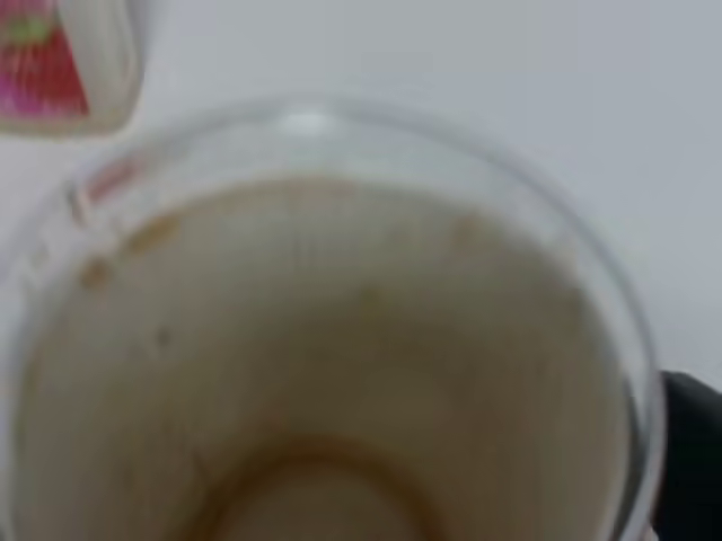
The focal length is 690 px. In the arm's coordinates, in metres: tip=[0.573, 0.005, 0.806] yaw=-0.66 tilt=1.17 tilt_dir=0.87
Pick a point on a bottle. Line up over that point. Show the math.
Bottle: at (69, 51)
Where the gripper would land: (354, 536)
Error right in the picture: about -0.088 m
Error up in the picture: about 0.135 m
Picture right, in the arm's axes = (cos(yaw), sin(yaw)) = (cos(-0.66), sin(-0.66)) = (0.790, -0.613)
Picture up, in the arm's axes = (-sin(yaw), cos(yaw)) = (0.613, 0.790)
Move = error right * picture right + error up * picture up = -0.088 * (0.790, -0.613) + 0.135 * (0.613, 0.790) = (0.013, 0.161) m
New position = tip + move = (0.573, 0.005) + (0.013, 0.161) = (0.586, 0.166) m
Length of the move = sqrt(0.013^2 + 0.161^2) = 0.162 m
Lined up to begin with (within 0.02 m)? 0.162 >= 0.02, so no
